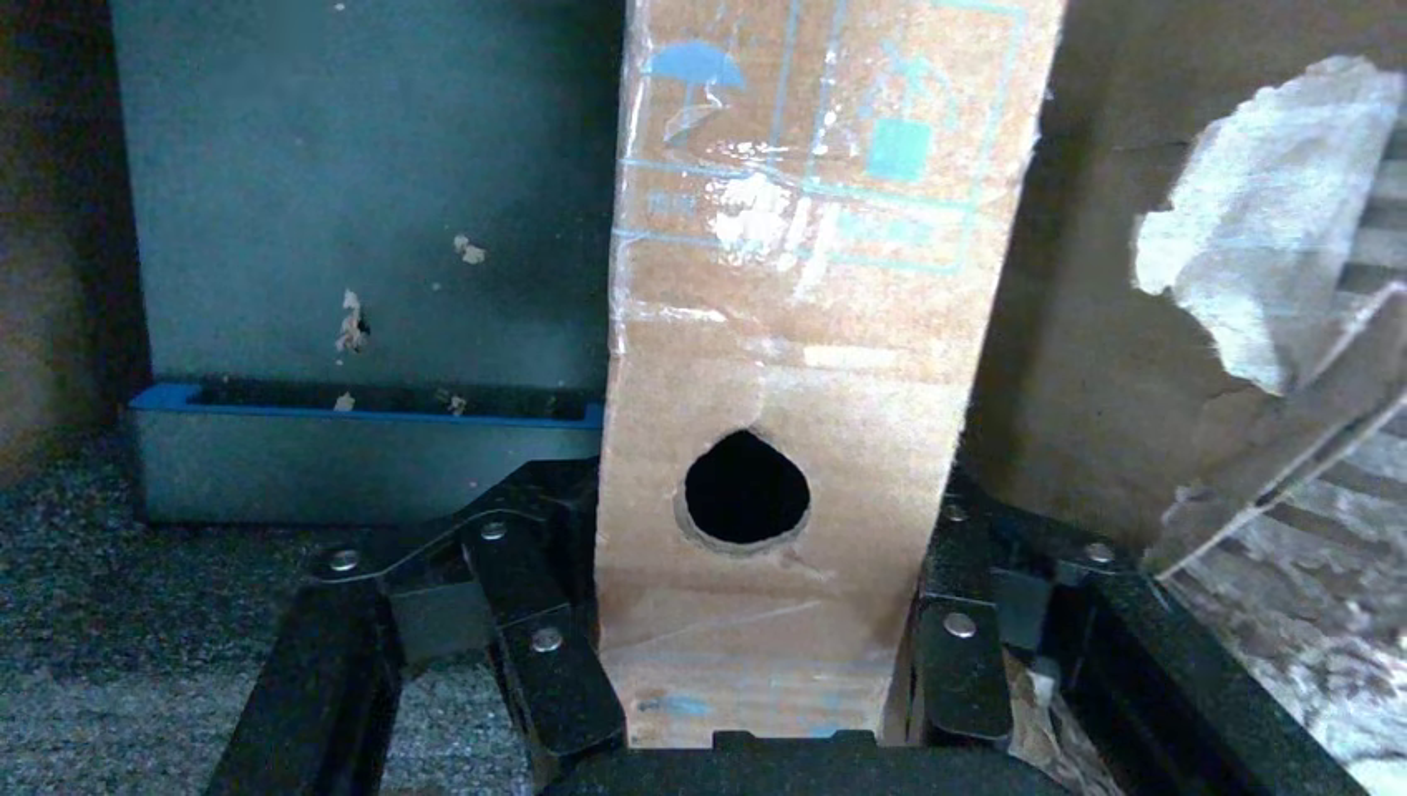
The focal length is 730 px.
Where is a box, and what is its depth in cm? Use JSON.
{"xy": [828, 120], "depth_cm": 8.8}
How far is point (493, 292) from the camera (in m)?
0.237
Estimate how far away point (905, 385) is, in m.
0.100
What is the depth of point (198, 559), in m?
0.215
